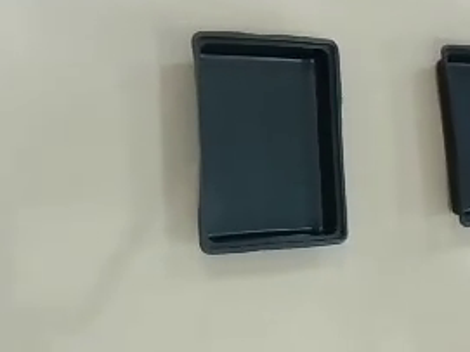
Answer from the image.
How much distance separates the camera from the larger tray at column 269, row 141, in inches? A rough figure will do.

approx. 22 in

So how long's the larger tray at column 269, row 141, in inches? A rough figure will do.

approx. 8 in

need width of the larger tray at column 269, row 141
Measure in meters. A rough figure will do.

approx. 0.13 m

